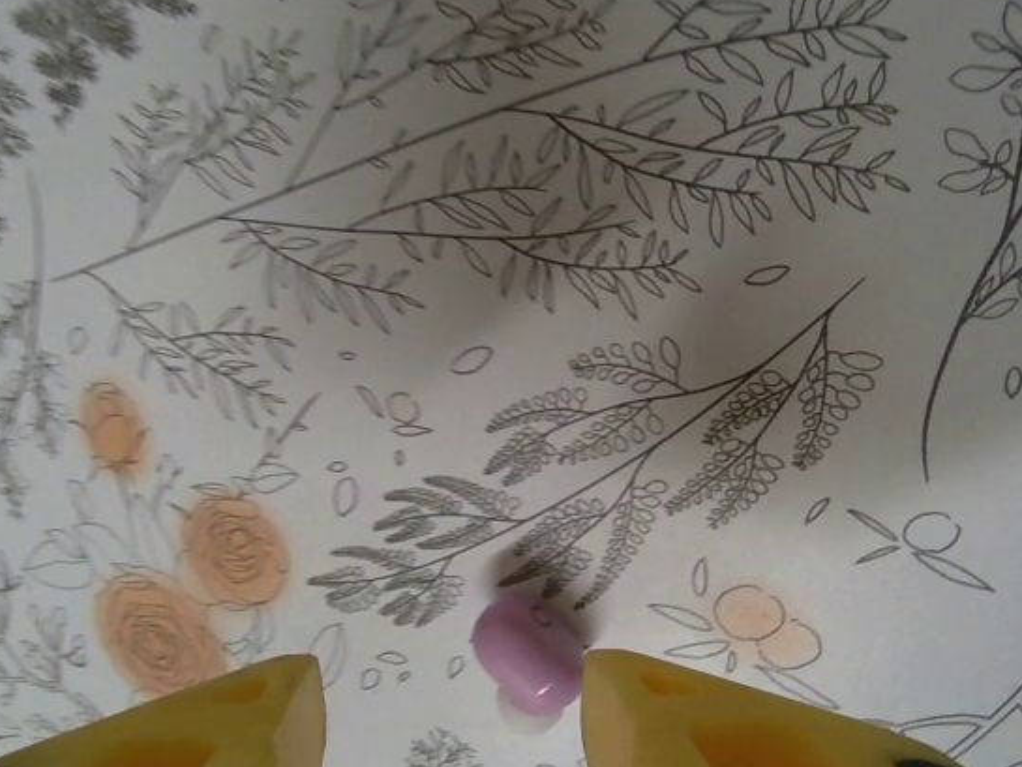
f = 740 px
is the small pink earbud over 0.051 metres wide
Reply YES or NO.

NO

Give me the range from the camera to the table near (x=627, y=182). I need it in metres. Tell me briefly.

Maybe 0.107 metres.

